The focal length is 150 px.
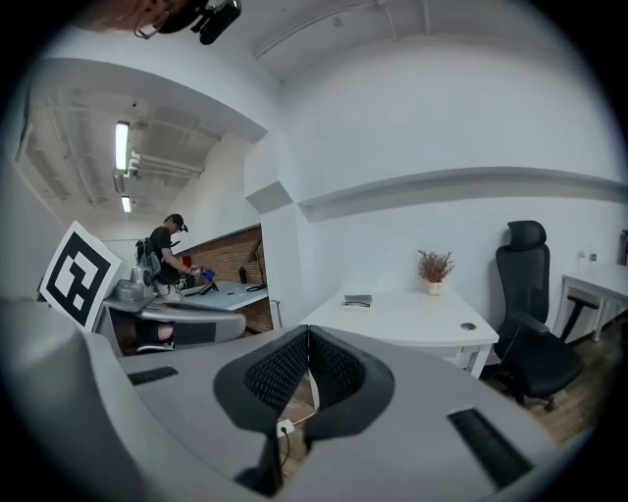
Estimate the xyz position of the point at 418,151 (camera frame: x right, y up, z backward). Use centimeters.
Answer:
(63.4, 60.7, -68.4)

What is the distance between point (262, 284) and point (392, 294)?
1.215 m

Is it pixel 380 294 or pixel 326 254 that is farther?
pixel 326 254

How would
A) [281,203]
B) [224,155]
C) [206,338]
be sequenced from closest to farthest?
[206,338] < [281,203] < [224,155]

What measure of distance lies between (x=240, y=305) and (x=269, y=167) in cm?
111.0

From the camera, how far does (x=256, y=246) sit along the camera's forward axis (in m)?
1.439

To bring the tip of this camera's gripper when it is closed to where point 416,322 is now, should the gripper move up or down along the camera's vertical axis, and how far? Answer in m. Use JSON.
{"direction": "down", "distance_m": 0.240}

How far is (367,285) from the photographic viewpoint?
1052 millimetres

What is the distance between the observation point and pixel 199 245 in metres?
2.285

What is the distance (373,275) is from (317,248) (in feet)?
1.619

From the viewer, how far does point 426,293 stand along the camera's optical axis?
78.3cm

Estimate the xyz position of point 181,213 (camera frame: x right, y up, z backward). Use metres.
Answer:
(-3.068, 0.897, -2.710)

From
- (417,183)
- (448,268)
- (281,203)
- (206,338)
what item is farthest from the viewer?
(281,203)

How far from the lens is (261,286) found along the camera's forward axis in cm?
144.1

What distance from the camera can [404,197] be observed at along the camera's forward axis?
2.912 ft

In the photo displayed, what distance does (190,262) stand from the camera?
2.781 meters

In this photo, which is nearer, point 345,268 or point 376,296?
point 376,296

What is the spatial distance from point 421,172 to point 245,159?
4.539 feet

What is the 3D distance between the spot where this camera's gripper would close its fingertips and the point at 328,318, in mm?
637

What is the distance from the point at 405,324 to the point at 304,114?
1660mm

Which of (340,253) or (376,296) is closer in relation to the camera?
(376,296)

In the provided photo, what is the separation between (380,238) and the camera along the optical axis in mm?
991

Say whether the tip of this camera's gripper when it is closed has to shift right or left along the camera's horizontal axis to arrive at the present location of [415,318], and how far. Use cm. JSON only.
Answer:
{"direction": "right", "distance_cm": 45.4}

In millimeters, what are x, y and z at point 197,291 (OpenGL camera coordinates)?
(-1248, -430, -1337)

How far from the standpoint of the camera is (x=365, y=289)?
105.9cm

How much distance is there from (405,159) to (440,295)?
0.844 metres

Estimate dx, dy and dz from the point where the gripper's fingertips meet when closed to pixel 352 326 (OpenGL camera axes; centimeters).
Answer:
(17.1, -26.2, -46.5)
